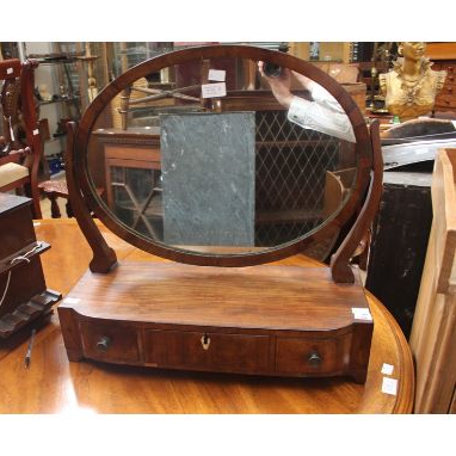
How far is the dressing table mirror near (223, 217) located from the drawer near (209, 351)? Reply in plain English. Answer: The Euclidean distance from the dressing table mirror near (223, 217) to the drawer near (209, 351) measures 241 millimetres.
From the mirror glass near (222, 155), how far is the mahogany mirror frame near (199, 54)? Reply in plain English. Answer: As the crow flies, the mirror glass near (222, 155) to the mahogany mirror frame near (199, 54) is 177 millimetres.
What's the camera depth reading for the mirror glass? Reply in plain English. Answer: The z-distance from the camera to the mirror glass is 1182 millimetres.
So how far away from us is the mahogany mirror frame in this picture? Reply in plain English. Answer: Measured from the camera, the mahogany mirror frame is 1091 millimetres away.
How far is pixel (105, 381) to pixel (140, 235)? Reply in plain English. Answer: From pixel (105, 381) to pixel (140, 235) it is 252 millimetres.
